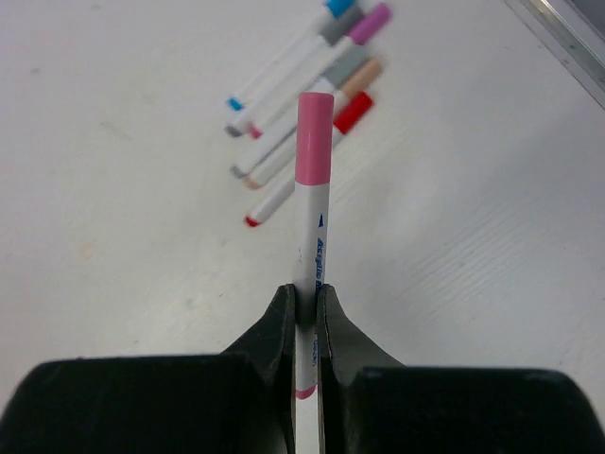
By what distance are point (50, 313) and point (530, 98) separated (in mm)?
411

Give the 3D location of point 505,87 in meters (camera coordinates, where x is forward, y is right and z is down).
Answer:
(0.237, 0.126, -0.094)

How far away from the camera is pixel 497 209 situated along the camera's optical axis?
0.801 feet

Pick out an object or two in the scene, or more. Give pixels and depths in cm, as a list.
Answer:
- pink pen (313, 236): 13.1 cm

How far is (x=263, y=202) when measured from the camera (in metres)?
0.276

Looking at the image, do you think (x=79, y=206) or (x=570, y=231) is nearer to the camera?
(x=570, y=231)

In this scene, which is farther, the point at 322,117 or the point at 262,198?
the point at 262,198

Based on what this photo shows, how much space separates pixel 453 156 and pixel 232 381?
24.2 cm

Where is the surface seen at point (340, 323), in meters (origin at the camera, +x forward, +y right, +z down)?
(0.105, 0.009, 0.025)

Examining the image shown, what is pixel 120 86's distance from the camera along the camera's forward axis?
11.49 inches

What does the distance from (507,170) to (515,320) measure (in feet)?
0.328

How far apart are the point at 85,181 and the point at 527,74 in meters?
0.337

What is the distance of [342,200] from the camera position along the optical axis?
10.41 inches

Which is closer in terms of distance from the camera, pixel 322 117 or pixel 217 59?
pixel 322 117

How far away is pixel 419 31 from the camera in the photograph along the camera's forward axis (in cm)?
24.4

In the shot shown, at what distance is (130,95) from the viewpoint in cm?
29.0

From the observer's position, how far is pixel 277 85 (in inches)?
10.30

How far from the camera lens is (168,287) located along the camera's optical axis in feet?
0.978
